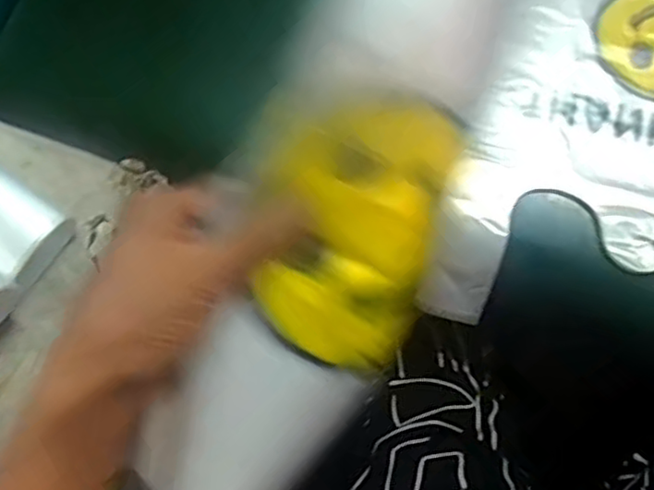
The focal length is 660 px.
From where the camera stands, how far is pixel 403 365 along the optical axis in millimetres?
603

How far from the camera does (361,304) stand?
0.286 meters

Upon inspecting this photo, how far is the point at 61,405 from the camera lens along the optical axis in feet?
0.826

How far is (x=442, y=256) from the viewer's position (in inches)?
20.17

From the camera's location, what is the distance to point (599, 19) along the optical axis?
0.544 meters

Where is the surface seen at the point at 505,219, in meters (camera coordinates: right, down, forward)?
(0.134, -0.020, 0.502)

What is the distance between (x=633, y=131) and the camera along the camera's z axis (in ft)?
1.706

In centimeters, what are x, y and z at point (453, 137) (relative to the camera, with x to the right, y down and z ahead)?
(5.4, -4.6, 28.5)

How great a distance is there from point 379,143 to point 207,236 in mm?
85

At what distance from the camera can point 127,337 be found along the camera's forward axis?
0.863ft

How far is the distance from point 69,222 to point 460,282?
298 mm

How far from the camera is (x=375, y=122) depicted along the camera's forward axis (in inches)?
10.94

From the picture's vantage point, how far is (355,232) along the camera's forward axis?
0.283 m

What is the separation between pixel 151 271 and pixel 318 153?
8.5 cm

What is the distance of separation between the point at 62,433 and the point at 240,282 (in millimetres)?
91

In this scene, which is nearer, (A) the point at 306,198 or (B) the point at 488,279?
(A) the point at 306,198

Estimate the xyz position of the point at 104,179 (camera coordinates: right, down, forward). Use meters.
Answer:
(-0.173, -0.051, 0.508)

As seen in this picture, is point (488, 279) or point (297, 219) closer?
point (297, 219)

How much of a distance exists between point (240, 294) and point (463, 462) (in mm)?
340

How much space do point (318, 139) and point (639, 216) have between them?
0.328m
